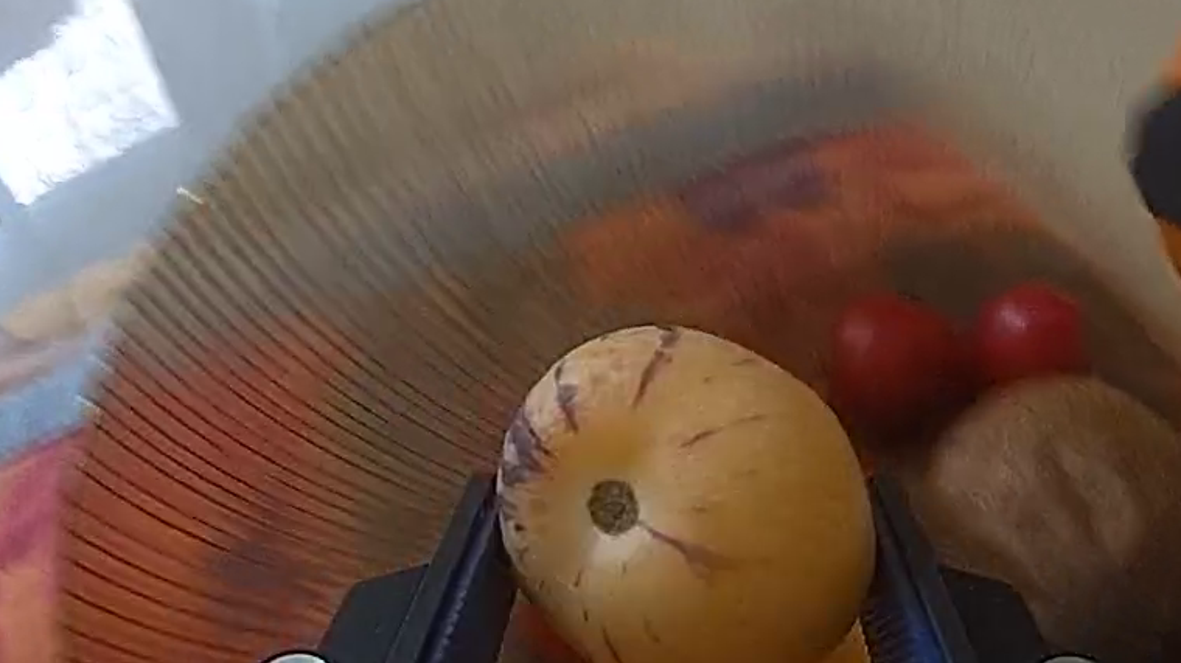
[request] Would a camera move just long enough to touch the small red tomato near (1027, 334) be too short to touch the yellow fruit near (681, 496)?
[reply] No.
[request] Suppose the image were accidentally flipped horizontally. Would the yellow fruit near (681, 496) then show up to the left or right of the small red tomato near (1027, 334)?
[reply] Right.
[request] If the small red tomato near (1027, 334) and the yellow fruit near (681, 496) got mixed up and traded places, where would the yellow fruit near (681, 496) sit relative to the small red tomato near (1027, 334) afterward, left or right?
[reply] Right.
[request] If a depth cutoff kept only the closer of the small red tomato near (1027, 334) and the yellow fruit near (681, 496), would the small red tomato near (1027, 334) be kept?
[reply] No.
